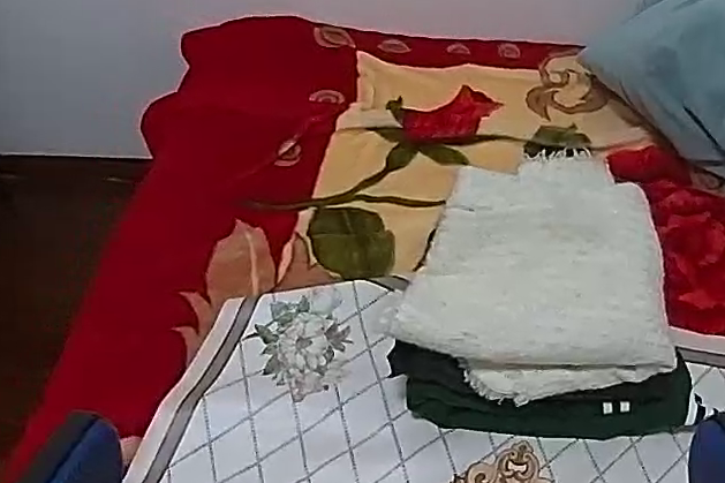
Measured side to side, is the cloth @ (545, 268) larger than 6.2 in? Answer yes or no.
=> yes
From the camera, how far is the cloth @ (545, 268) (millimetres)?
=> It's 776 mm away.
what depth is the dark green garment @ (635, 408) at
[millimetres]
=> Its depth is about 790 mm.
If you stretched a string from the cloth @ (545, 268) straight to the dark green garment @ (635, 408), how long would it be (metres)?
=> About 0.212 m apart.
